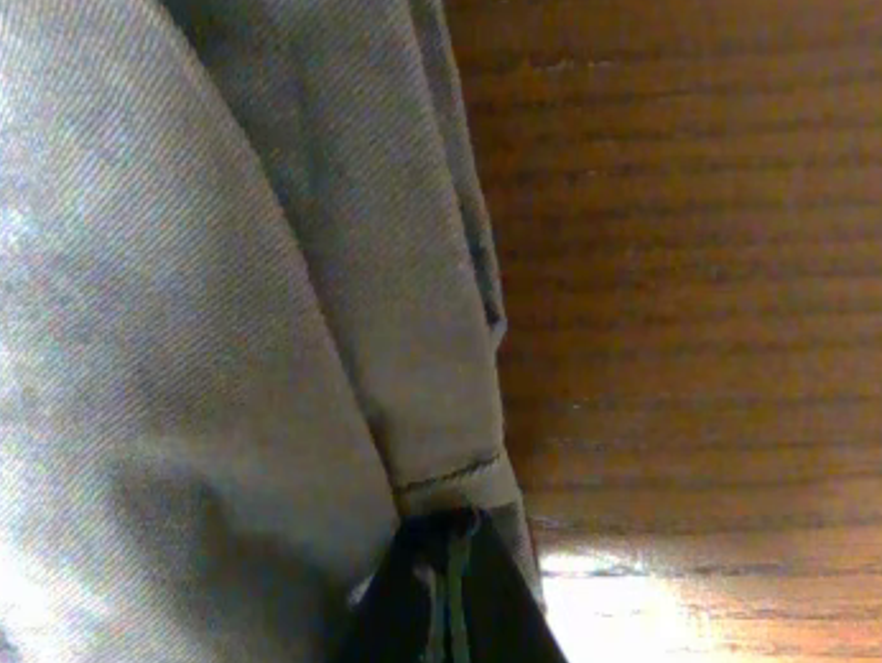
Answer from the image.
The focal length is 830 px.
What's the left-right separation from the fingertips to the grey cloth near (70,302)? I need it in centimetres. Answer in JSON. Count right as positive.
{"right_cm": -4.1}
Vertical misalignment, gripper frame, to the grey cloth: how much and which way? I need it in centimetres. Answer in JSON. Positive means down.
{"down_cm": -3.1}
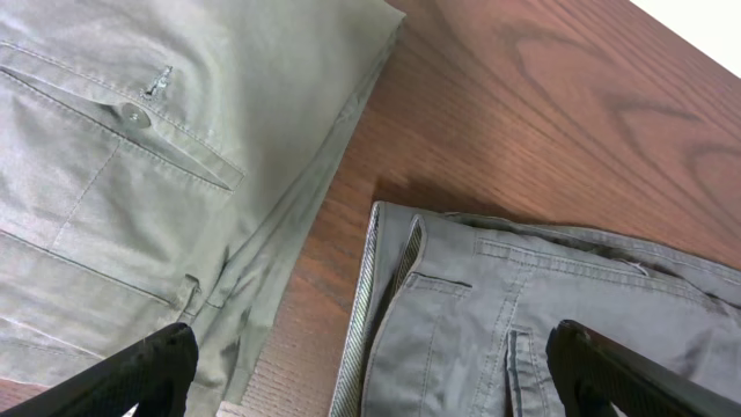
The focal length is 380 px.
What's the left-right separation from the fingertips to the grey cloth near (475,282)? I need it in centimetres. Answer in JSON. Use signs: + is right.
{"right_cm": 6.9}
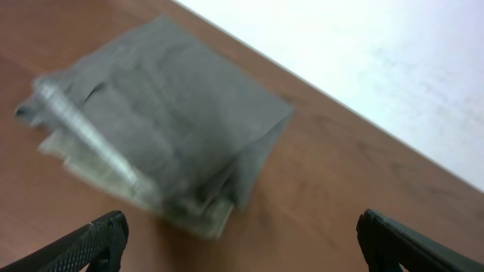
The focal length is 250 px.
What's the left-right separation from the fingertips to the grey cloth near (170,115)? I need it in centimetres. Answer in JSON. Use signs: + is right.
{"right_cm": -10.1}
